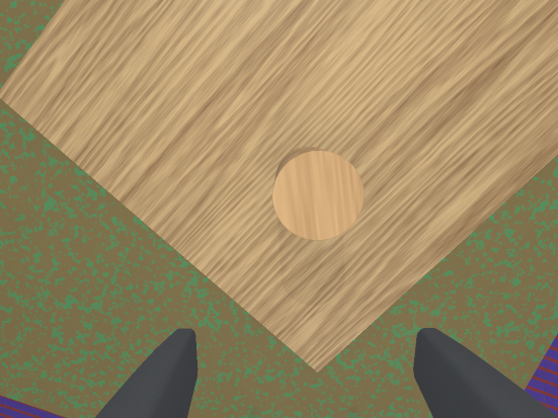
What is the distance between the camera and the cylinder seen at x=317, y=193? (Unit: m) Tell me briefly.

Approximately 0.159 meters.

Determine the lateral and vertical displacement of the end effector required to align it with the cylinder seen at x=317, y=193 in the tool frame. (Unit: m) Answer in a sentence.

Adjust 0.012 meters to the right and 0.033 meters up.

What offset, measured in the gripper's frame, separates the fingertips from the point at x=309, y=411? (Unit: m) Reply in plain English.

Should be 0.020 meters to the right, 0.155 meters down and 0.133 meters forward.

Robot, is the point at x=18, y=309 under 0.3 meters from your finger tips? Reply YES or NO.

YES

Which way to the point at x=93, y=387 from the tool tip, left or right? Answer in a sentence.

I'm going with left.

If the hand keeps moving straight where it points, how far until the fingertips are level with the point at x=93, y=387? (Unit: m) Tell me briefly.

Around 0.140 meters to go.

